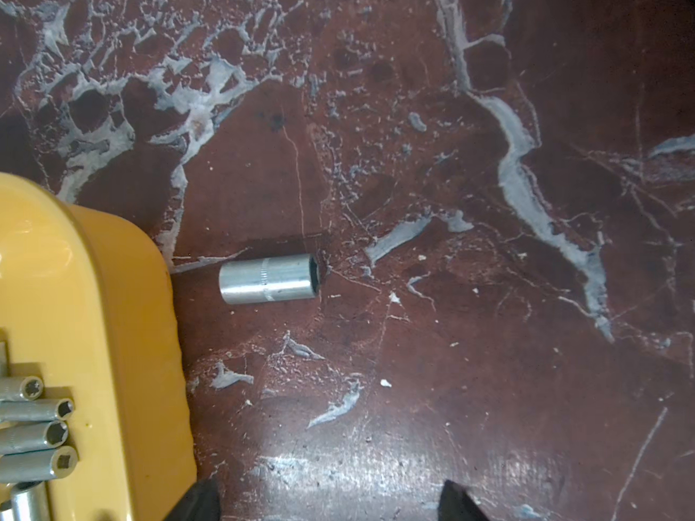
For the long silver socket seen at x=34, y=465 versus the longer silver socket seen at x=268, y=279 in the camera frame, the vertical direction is down.
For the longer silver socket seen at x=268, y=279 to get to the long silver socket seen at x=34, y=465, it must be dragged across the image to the left.
